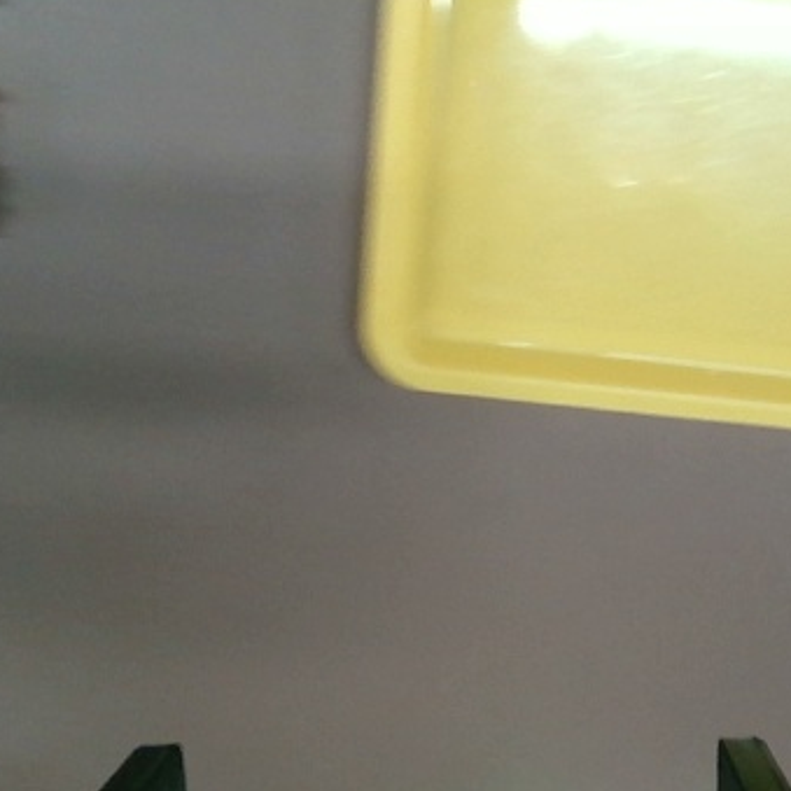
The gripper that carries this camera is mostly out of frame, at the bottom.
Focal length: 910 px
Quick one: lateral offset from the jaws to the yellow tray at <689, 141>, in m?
0.112 m to the right
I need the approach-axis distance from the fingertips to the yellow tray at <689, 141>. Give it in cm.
35.6 cm
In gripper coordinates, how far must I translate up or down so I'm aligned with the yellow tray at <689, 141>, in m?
0.177 m up
